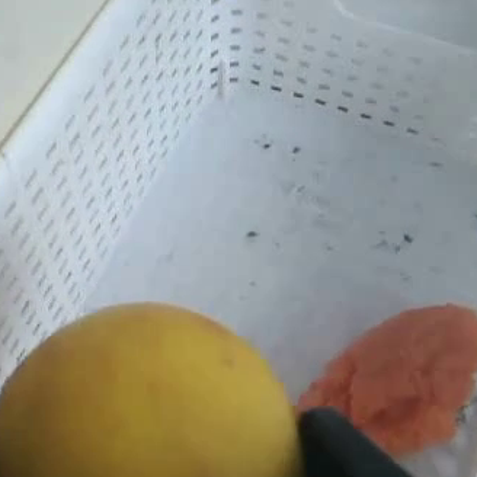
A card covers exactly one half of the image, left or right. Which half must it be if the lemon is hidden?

left

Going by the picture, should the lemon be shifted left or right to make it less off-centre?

right

